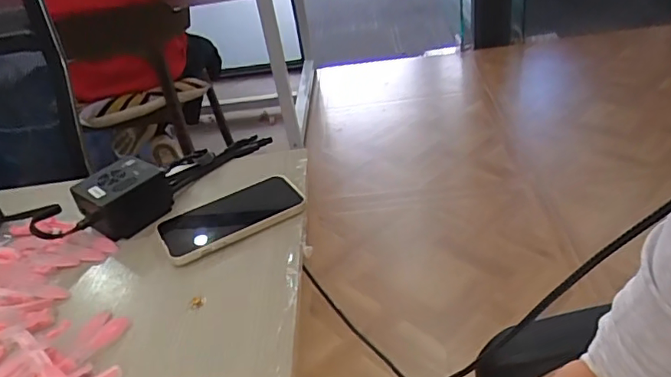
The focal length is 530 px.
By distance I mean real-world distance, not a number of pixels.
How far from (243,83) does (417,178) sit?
1.35m

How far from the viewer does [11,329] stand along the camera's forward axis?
0.45 meters

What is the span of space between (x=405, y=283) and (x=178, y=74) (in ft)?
3.14

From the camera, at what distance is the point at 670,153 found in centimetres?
180.2

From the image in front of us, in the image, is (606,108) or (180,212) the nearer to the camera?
(180,212)

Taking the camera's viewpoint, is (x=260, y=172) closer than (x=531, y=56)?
Yes

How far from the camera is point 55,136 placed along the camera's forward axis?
63.59 inches

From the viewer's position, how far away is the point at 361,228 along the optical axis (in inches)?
65.26

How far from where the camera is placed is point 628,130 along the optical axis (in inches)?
77.31

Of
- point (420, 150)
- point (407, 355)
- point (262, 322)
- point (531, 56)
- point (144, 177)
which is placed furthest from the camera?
point (531, 56)

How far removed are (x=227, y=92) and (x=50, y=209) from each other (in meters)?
2.30

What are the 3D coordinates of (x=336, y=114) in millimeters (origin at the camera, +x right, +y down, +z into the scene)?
(5, -339, 2445)

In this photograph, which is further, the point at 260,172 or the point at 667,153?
the point at 667,153

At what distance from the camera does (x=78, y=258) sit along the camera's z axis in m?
0.52

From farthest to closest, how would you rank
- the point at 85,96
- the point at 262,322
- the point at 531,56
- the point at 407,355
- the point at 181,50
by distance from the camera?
the point at 531,56 > the point at 181,50 > the point at 85,96 > the point at 407,355 > the point at 262,322

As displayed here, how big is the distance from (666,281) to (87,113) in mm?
1608

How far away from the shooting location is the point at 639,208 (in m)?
1.58

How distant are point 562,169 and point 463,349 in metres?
0.85

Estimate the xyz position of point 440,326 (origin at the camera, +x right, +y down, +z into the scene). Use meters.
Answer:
(0.261, 0.345, 1.330)

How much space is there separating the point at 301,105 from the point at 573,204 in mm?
1299

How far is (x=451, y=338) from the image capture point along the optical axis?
4.244ft

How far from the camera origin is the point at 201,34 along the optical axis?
73.85 inches

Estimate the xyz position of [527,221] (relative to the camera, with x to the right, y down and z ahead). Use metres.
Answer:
(0.582, 0.099, 1.618)
